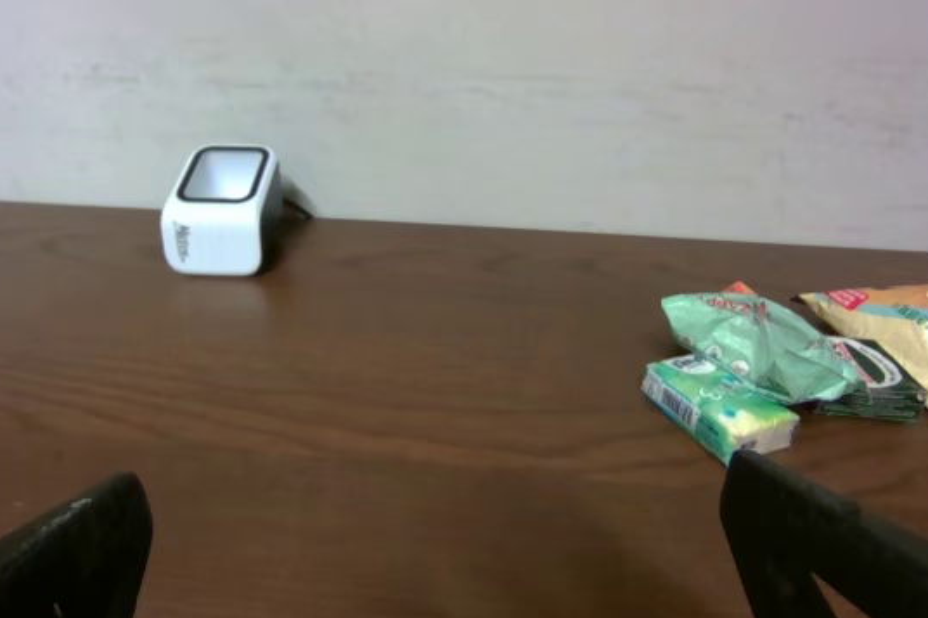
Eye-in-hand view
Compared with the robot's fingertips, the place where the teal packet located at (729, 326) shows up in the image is higher.
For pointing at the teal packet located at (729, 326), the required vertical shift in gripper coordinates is down.
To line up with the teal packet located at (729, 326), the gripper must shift right.
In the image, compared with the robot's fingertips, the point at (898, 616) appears lower.
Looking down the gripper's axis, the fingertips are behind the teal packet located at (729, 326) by 9.5 in.
